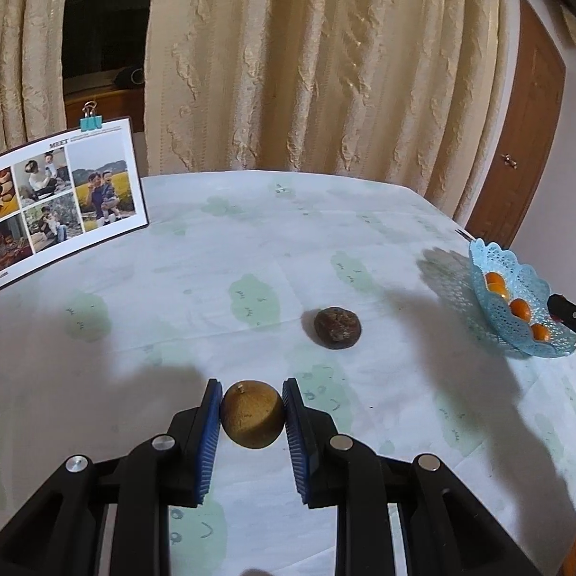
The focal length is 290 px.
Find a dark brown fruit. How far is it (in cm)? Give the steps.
Position in the image: (338, 326)
Opposite edges: (333, 307), (342, 348)
Size in pixels = sqrt((342 - 333)**2 + (348 - 307)**2) = 42 px
Physical size ~ 3.5 cm
Depth = focal length * physical size / size in pixels = 290 * 3.5 / 42 = 24.2 cm
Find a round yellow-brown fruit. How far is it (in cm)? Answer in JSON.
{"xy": [251, 405], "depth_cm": 10.6}
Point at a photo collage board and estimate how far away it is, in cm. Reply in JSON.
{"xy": [50, 197], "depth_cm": 24.7}
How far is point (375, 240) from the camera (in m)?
0.37
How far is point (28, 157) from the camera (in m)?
0.21
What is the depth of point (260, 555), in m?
0.12
